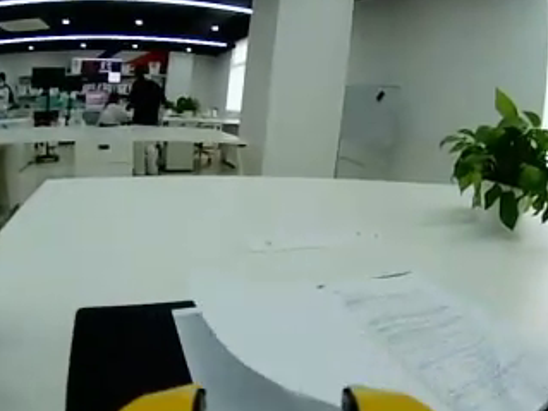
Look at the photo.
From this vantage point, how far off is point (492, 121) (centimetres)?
Looks like 243.0 cm.
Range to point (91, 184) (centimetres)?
Estimated at 90.8 cm.
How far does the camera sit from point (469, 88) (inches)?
Estimated at 102.7 in.
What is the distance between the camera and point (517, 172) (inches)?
It's roughly 30.6 in from the lens.
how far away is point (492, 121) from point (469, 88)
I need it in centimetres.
Just about 37.0 cm.
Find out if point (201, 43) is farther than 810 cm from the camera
nope
